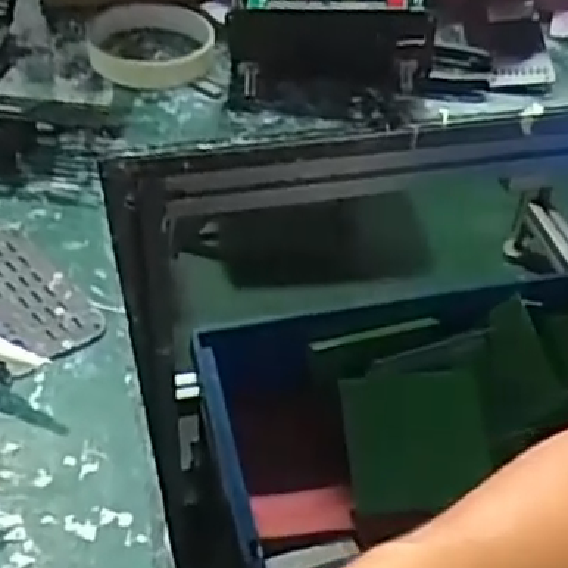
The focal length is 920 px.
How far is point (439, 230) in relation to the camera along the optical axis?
1.572m

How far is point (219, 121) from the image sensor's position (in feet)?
1.910

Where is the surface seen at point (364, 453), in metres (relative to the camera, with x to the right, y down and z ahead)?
(0.092, 0.194, 1.043)

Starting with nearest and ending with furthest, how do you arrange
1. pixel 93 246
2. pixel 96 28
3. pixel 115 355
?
1. pixel 115 355
2. pixel 93 246
3. pixel 96 28

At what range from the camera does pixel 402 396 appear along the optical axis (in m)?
1.060

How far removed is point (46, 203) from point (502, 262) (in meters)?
1.229

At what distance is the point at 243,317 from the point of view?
1.461 m

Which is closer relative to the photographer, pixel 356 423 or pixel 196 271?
pixel 356 423

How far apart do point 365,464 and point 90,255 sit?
2.029 ft

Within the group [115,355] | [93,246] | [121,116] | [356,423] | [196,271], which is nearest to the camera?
[115,355]

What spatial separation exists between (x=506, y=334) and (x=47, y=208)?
745mm

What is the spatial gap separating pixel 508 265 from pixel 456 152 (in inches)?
40.37

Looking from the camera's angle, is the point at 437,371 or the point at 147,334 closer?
the point at 147,334

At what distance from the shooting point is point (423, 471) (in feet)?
3.412

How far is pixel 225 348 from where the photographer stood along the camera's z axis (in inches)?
43.02

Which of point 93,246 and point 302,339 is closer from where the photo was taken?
point 93,246

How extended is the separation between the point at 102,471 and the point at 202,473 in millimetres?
884

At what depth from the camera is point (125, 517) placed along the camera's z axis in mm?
387

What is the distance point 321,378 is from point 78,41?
1.898 ft

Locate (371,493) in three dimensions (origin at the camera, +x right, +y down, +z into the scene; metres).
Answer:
(0.099, 0.237, 1.032)

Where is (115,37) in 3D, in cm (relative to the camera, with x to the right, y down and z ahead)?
(-11.7, -17.3, 65.1)

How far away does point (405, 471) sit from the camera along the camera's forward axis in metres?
1.039

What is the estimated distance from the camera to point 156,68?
0.602 meters
